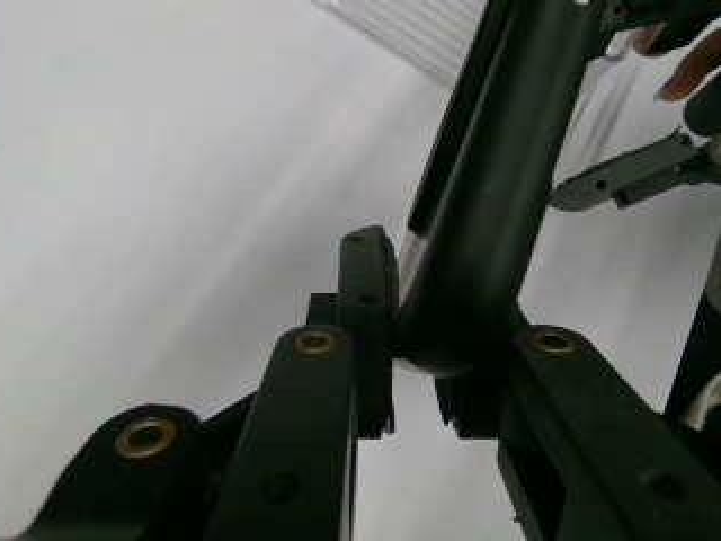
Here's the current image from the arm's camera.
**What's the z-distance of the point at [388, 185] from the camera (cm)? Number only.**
27.0

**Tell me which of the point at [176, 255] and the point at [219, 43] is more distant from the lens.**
point at [219, 43]

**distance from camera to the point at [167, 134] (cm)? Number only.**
25.4

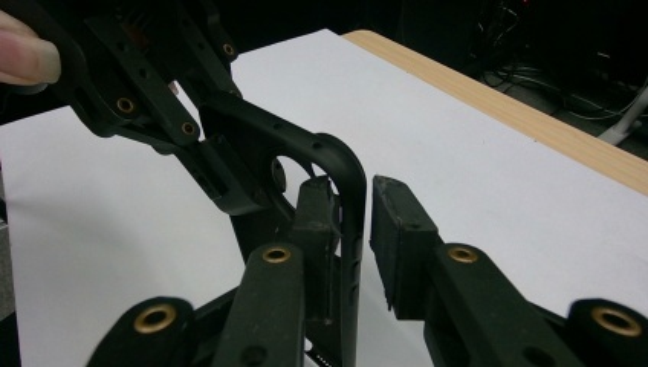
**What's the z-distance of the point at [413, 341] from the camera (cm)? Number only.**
23.0

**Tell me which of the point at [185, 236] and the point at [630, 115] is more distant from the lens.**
point at [630, 115]

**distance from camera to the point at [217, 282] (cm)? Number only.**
26.2

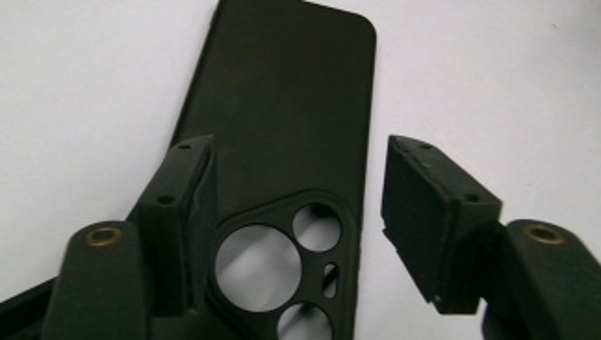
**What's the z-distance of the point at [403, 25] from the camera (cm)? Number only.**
21.8

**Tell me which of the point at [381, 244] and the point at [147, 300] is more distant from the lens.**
point at [381, 244]

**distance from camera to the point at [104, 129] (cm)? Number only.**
15.8

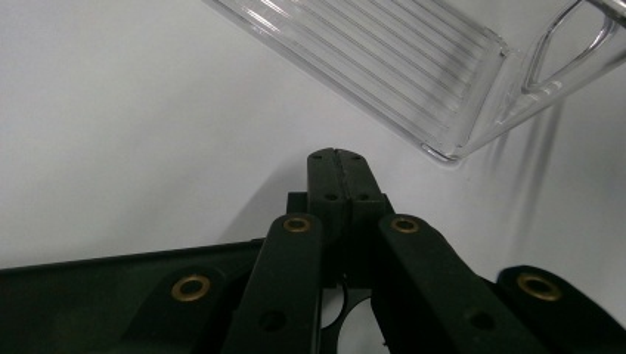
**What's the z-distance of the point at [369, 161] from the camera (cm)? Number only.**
12.6

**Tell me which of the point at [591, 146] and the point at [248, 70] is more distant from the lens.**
point at [591, 146]

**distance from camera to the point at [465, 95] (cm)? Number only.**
15.0

